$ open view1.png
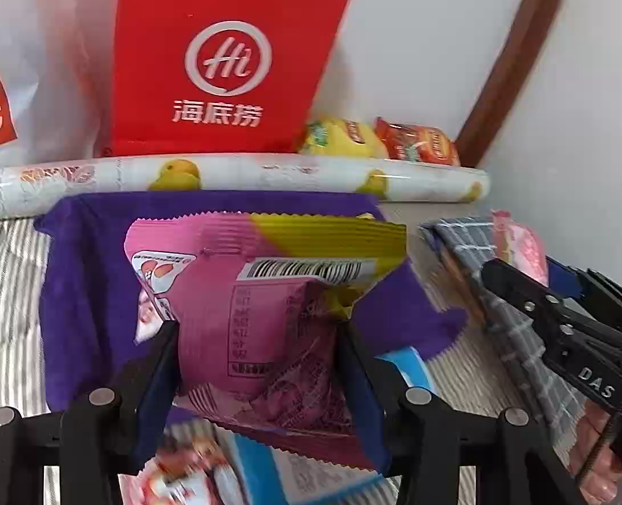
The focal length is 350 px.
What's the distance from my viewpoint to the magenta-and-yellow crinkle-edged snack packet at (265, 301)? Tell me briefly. Estimated at 9.8 centimeters.
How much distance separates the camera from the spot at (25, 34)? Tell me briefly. Approximately 16.5 centimeters.
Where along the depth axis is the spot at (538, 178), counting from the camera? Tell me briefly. Approximately 60.2 centimeters.
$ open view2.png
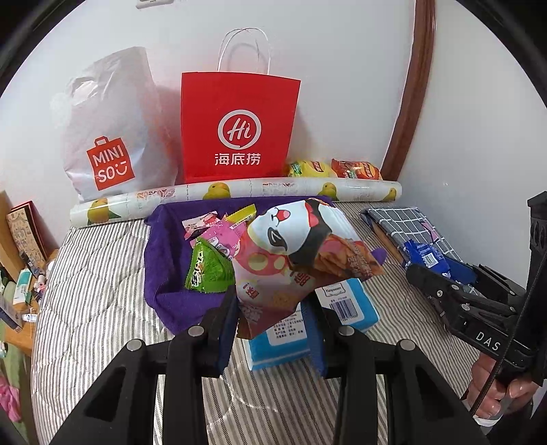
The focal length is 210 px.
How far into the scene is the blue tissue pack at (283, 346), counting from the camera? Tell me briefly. About 18.1 centimeters.
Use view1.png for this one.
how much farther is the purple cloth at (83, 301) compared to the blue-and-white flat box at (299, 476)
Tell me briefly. About 4.7 centimeters.
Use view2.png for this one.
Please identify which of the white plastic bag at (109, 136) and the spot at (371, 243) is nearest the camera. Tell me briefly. That's the white plastic bag at (109, 136).
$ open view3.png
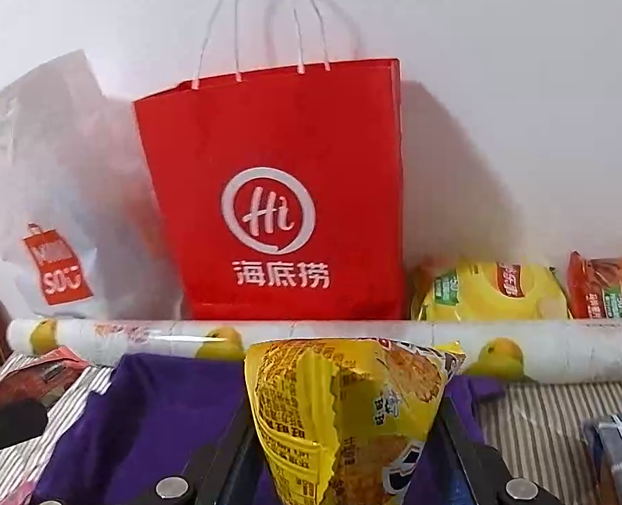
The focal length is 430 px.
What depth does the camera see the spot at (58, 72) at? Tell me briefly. It's about 33.6 centimeters away.
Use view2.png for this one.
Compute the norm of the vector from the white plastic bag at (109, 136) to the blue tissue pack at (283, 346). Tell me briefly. Best guess: 41.0 centimeters.
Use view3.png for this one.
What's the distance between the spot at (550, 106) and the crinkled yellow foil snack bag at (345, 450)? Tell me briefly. Straight line: 43.5 centimeters.
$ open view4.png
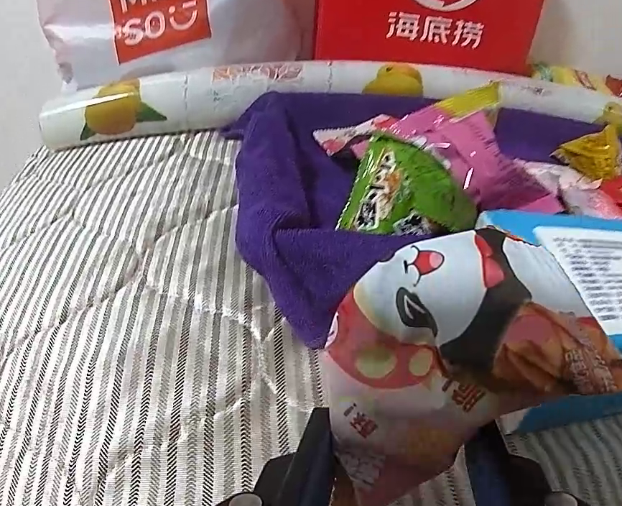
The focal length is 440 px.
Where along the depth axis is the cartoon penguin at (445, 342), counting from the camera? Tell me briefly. Somewhere near 8.6 centimeters.
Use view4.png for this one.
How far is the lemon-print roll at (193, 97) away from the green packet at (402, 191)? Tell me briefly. approx 23.4 centimeters
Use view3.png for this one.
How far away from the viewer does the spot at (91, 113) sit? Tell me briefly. Around 37.6 centimeters.
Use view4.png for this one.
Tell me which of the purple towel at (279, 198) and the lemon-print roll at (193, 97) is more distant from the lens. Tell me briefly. the lemon-print roll
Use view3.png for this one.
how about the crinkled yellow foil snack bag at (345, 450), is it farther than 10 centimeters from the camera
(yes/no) no
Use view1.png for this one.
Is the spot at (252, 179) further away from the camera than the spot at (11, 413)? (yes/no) yes
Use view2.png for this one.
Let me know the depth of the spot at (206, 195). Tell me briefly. I'd estimate 37.5 centimeters.
